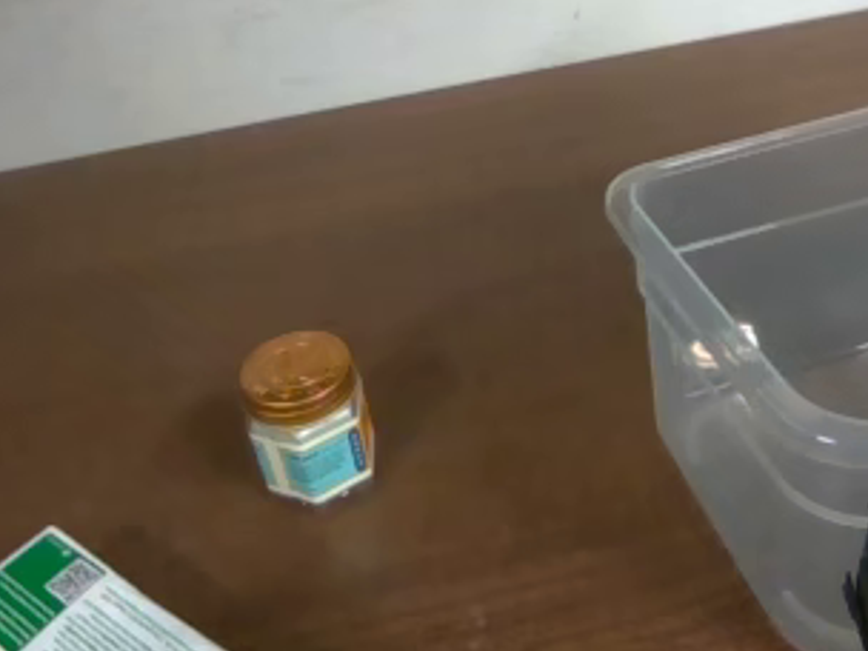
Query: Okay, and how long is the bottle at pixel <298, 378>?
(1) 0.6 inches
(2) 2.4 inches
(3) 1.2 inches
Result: (2) 2.4 inches
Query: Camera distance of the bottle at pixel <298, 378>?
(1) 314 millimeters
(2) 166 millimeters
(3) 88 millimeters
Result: (1) 314 millimeters
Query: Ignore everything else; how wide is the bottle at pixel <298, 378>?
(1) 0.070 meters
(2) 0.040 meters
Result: (2) 0.040 meters
